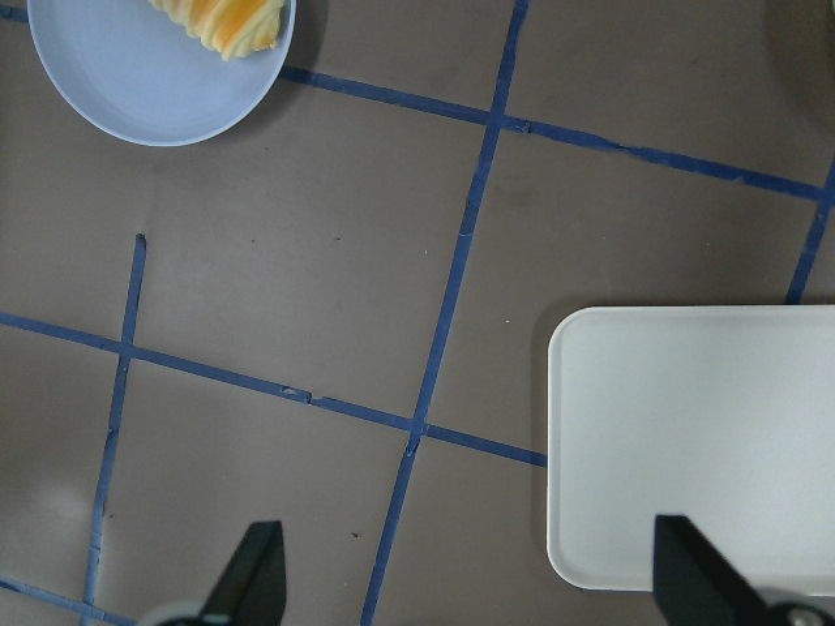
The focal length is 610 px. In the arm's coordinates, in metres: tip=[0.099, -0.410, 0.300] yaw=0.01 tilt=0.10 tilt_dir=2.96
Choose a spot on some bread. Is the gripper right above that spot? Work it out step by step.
Bread: pixel (232, 26)
Spot straight below the gripper: (478, 351)
Error right in the image ≈ -0.160 m
Error up in the image ≈ 0.230 m
Image right, in the arm's axes = (cos(yaw), sin(yaw)) = (cos(0.01), sin(0.01)) = (1.000, 0.010)
Image up, in the arm's axes = (-sin(yaw), cos(yaw)) = (-0.010, 1.000)
Move = error right × image right + error up × image up = -0.160 × (1.000, 0.010) + 0.230 × (-0.010, 1.000) = (-0.162, 0.228) m
New position = tip + move = (0.099, -0.410) + (-0.162, 0.228) = (-0.063, -0.182) m
Distance to move = √((-0.162)² + 0.228²) = 0.280 m
Lined up (within 0.02 m)? 0.280 ≥ 0.02, so no
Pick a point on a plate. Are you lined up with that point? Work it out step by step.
Plate: pixel (144, 81)
Spot straight below the gripper: (478, 351)
Error right in the image ≈ -0.246 m
Error up in the image ≈ 0.208 m
Image right, in the arm's axes = (cos(yaw), sin(yaw)) = (cos(0.01), sin(0.01)) = (1.000, 0.010)
Image up, in the arm's axes = (-sin(yaw), cos(yaw)) = (-0.010, 1.000)
Move = error right × image right + error up × image up = -0.246 × (1.000, 0.010) + 0.208 × (-0.010, 1.000) = (-0.248, 0.206) m
New position = tip + move = (0.099, -0.410) + (-0.248, 0.206) = (-0.149, -0.204) m
Distance to move = √((-0.248)² + 0.206²) = 0.322 m
Lined up (within 0.02 m)? 0.322 ≥ 0.02, so no
